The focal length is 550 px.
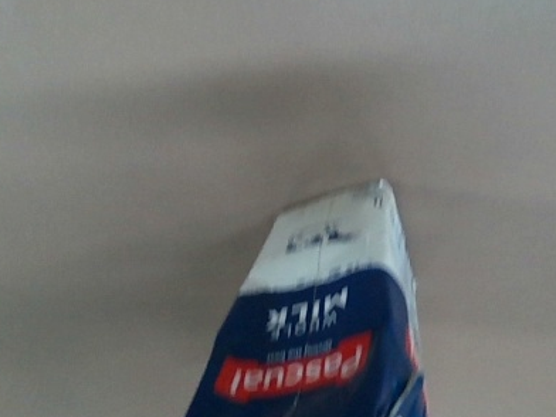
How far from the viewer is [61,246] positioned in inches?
15.01

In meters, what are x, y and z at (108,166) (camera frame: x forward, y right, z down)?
(0.356, -0.106, -0.026)

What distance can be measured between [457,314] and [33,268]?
292 mm

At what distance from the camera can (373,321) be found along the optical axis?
19.7 centimetres

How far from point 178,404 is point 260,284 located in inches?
8.21

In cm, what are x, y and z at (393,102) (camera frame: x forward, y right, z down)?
(31.6, 6.7, -6.1)

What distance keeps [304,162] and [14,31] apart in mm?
183

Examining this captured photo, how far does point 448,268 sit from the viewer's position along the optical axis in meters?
0.345

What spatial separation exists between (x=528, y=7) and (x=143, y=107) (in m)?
0.224

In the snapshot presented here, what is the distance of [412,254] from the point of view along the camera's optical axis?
0.346 meters

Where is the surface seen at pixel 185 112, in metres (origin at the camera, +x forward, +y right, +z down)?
(0.337, -0.055, -0.057)

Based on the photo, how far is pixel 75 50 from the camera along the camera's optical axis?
33.5 centimetres

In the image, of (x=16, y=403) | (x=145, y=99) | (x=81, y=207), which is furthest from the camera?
(x=16, y=403)

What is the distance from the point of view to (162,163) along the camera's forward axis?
13.80 inches

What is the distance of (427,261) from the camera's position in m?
0.346

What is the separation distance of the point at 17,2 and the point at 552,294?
368 millimetres

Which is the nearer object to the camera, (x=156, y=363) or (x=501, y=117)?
(x=501, y=117)

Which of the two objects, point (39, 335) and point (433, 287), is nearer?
point (433, 287)

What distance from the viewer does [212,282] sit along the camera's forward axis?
0.374 m

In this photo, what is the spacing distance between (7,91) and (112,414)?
24.6 cm

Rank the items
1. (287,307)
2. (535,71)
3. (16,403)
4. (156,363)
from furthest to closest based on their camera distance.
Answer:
(16,403)
(156,363)
(535,71)
(287,307)

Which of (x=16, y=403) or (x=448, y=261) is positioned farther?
(x=16, y=403)

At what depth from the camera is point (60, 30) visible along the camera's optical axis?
332 millimetres
